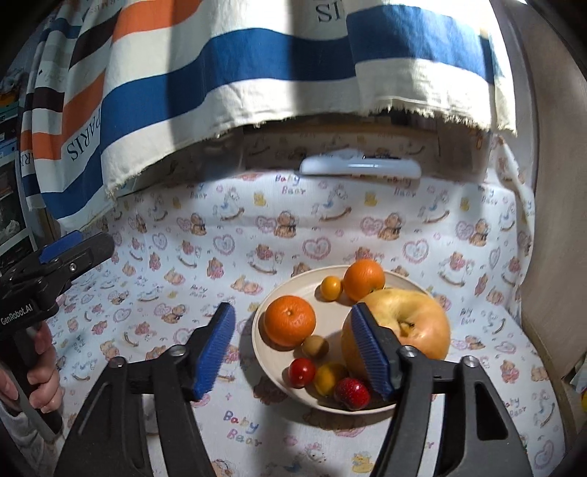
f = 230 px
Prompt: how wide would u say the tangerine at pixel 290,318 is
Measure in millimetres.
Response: approx. 50 mm

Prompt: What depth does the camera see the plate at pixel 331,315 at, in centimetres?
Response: approx. 24.2 cm

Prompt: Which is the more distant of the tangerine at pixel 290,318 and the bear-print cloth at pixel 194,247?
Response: the bear-print cloth

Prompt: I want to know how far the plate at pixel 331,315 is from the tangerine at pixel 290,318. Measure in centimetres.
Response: approx. 6.6 cm

